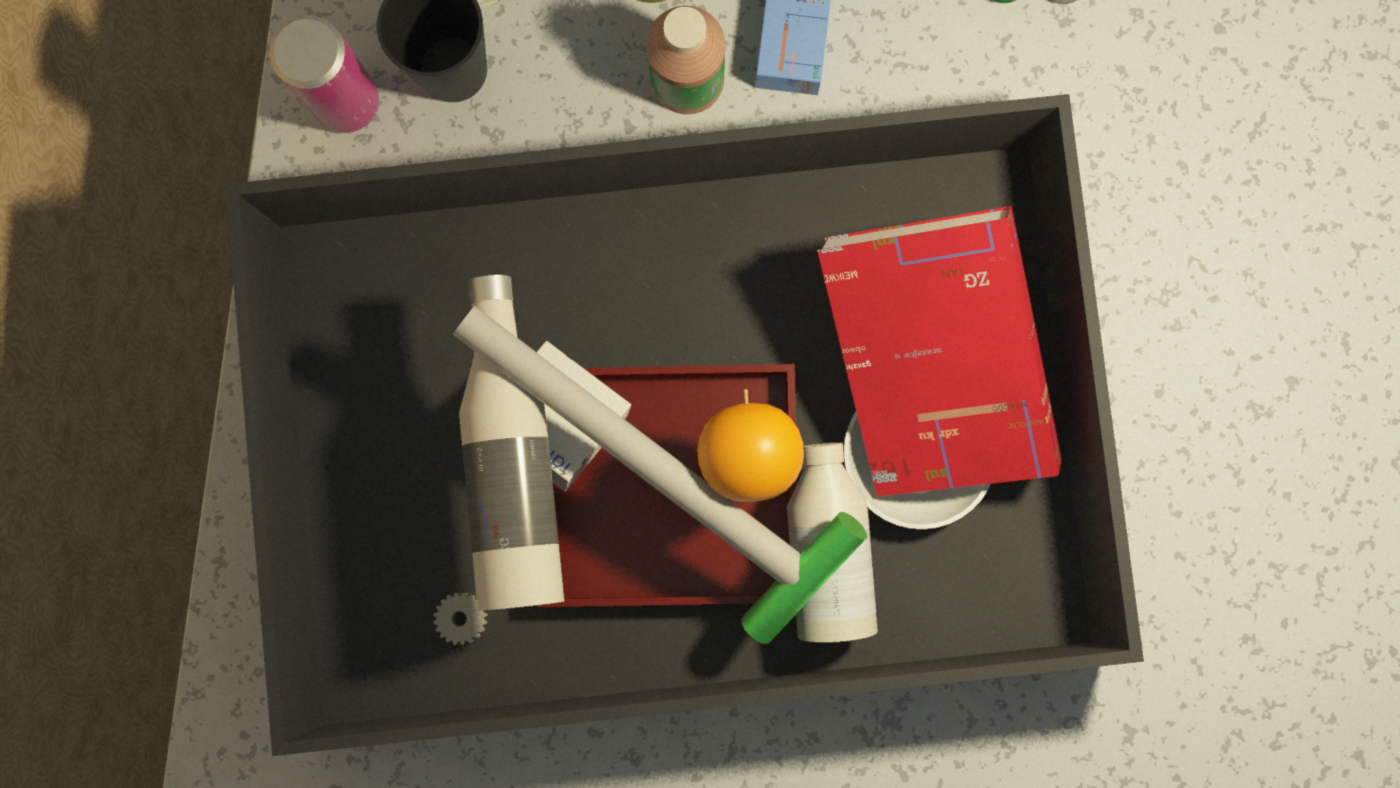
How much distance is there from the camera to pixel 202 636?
1.29 m

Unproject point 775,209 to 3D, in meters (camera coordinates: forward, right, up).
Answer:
(1.312, 0.058, 0.143)

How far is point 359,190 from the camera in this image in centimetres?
122.2

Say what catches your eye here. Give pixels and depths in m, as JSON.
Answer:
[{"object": "cup", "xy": [436, 44], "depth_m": 1.325}, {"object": "hammer", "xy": [676, 481], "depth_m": 1.174}]

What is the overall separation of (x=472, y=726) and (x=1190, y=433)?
58.2 cm

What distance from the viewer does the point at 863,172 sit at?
4.311ft

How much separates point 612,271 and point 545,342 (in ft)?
0.31

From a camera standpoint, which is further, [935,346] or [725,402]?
[725,402]

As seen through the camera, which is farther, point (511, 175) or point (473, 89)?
point (473, 89)

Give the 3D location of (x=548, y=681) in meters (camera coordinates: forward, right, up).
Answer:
(1.278, -0.114, -0.217)

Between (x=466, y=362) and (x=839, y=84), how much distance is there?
14.24 inches

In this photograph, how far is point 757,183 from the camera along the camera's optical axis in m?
1.31

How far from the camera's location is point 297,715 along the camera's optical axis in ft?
3.95

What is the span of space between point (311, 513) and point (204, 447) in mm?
704

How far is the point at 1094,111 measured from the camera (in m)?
1.32

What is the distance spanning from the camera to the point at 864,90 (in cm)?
132.3

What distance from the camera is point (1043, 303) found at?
130.3 cm
